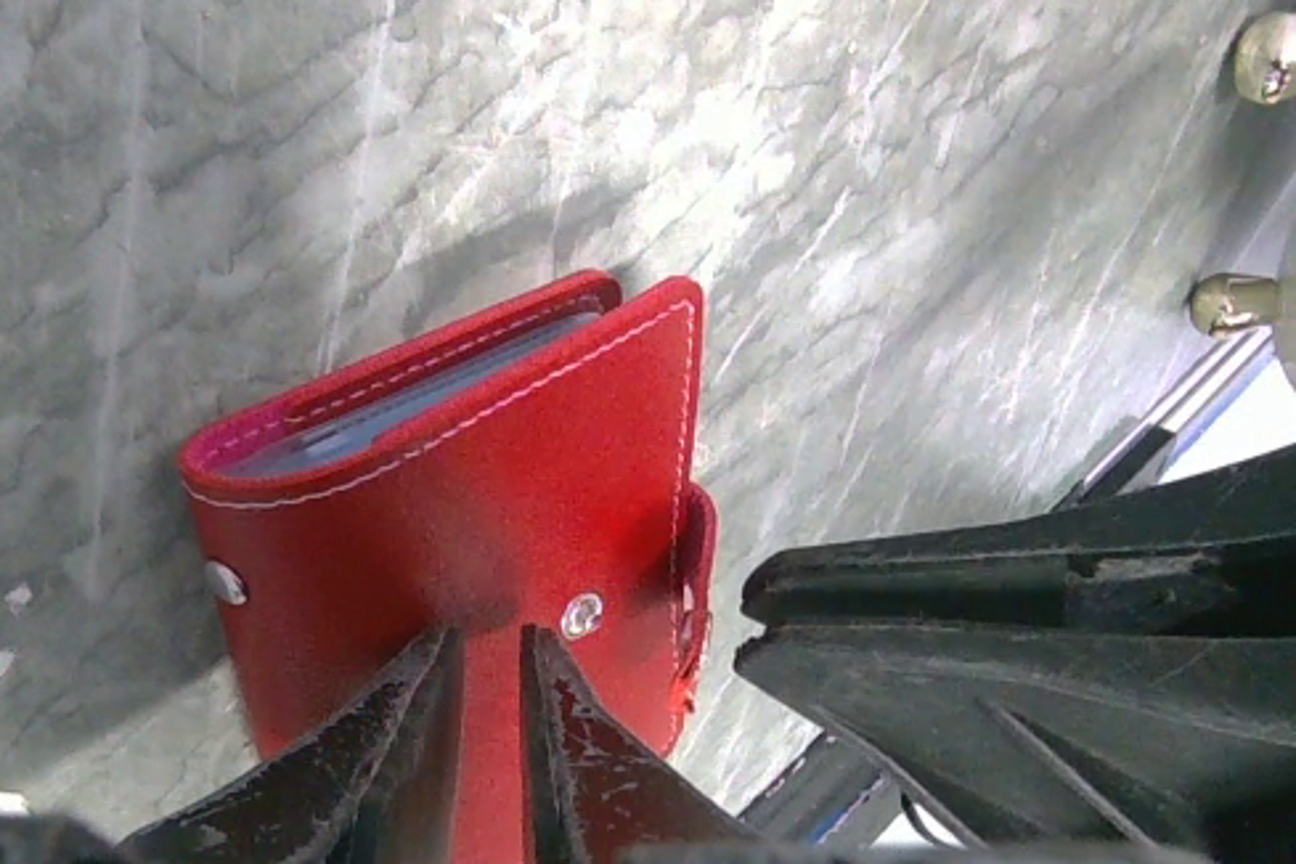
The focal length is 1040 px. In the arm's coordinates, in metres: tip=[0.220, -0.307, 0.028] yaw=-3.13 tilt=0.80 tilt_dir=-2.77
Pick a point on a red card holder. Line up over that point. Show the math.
Red card holder: at (534, 499)
Where the gripper would land: (426, 573)
Offset right in the picture ≈ 0.005 m
Offset up in the picture ≈ 0.021 m
Picture right, in the arm's axes = (cos(yaw), sin(yaw)) = (cos(-3.13), sin(-3.13)) = (-1.000, -0.012)
Picture up, in the arm's axes = (-sin(yaw), cos(yaw)) = (0.012, -1.000)
Move = offset right × picture right + offset up × picture up = 0.005 × (-1.000, -0.012) + 0.021 × (0.012, -1.000) = (-0.005, -0.021) m
Target = tip + move = (0.220, -0.307) + (-0.005, -0.021) = (0.215, -0.328) m
Length of the move = √((-0.005)² + (-0.021)²) = 0.022 m
Lined up already (within 0.02 m)? 0.022 ≥ 0.02, so no
